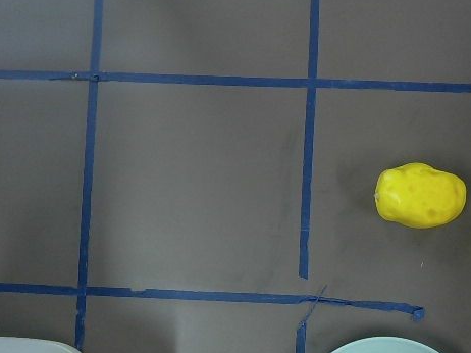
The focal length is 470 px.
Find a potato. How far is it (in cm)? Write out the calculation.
Pixel: (420, 195)
Opposite edges: (377, 183), (464, 209)
Size in pixels = sqrt((464 - 377)^2 + (209 - 183)^2) = 91 px
Physical size ≈ 9.0 cm
Distance from the camera = focal length * physical size / size in pixels = 470 * 9.0 / 91 = 46.5 cm
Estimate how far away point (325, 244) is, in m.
0.52
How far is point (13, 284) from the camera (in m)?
0.53
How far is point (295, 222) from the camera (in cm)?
52.0
